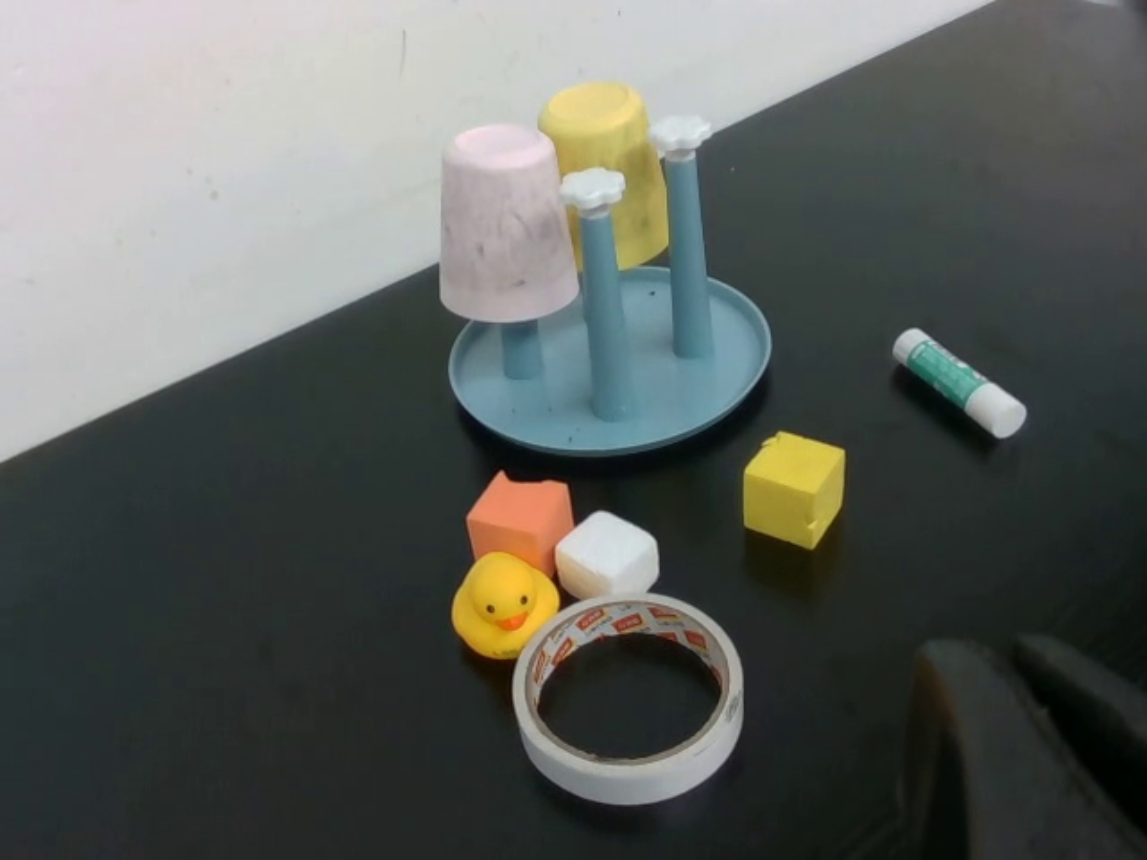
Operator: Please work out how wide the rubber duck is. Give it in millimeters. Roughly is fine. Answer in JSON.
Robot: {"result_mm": 40}
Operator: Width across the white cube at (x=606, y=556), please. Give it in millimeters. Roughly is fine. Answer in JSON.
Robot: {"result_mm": 46}
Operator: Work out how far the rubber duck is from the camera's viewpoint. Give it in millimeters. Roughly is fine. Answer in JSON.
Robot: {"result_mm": 466}
